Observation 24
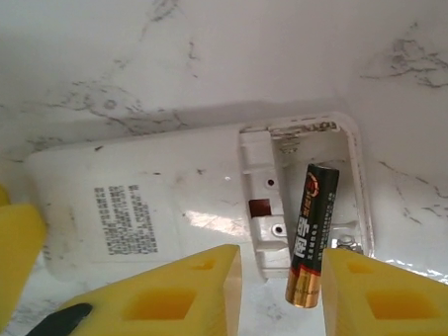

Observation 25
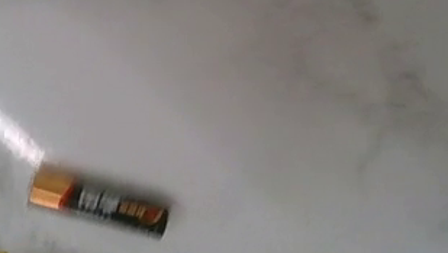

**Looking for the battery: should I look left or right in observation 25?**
Left.

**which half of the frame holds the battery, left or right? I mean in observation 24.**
Right.

